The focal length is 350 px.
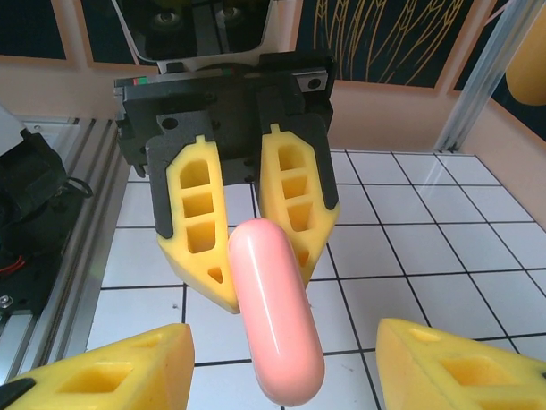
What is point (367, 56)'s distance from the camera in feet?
2.200

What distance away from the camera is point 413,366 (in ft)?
0.222

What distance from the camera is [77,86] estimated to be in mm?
629

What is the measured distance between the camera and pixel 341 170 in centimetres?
65.9

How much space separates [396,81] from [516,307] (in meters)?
0.464

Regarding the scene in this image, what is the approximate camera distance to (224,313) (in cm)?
41.5

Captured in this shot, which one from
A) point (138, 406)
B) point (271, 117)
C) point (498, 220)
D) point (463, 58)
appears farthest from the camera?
point (463, 58)

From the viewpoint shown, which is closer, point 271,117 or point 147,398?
point 147,398

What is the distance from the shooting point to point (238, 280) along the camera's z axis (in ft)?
0.365

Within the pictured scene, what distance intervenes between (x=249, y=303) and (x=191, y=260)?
0.030 meters

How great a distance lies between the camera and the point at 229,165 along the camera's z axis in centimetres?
17.6

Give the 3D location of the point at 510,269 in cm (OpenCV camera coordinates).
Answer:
(36.0, 9.8, 52.6)

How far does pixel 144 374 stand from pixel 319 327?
1.244 feet

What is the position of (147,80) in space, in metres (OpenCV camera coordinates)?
(-0.051, -0.051, 0.144)

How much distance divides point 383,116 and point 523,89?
254 millimetres

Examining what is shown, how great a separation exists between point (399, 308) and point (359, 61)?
46.4 cm

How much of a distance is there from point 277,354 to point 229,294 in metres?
0.031

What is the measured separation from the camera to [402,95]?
2.409ft

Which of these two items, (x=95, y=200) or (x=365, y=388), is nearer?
(x=365, y=388)

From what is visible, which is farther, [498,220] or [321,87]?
[498,220]

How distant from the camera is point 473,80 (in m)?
0.720

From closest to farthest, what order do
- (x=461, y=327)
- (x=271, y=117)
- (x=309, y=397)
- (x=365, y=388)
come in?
(x=309, y=397)
(x=271, y=117)
(x=365, y=388)
(x=461, y=327)

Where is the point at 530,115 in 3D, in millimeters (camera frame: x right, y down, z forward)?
(469, -162, 635)
